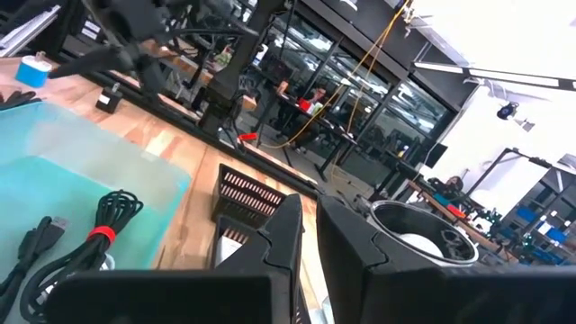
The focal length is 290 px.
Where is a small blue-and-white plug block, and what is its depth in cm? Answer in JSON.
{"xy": [34, 67], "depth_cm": 45.3}
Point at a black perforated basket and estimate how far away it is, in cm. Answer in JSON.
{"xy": [235, 202], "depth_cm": 44.3}
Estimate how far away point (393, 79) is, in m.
4.09
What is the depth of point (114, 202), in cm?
33.2
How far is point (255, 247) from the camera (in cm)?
6.7
